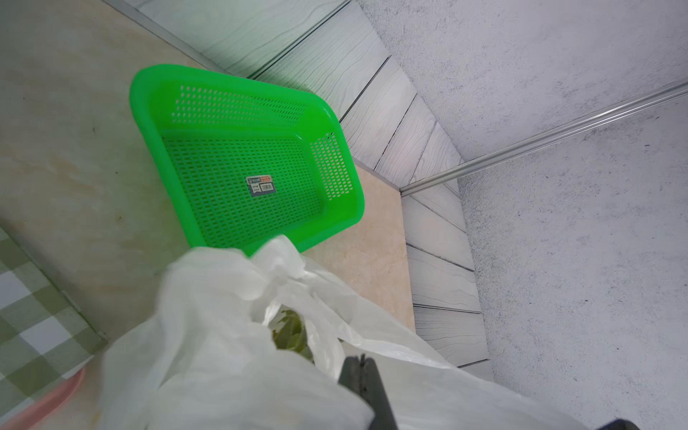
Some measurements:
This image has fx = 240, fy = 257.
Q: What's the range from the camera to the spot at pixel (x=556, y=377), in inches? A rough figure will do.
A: 26 inches
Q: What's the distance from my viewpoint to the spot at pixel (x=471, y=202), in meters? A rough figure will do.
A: 0.86 meters
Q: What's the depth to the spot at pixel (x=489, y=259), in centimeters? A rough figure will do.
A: 80 centimeters
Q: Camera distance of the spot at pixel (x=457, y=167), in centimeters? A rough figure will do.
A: 85 centimeters
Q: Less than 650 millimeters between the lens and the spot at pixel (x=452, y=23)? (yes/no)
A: yes
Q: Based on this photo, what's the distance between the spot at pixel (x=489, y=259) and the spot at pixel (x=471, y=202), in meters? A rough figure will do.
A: 0.19 meters
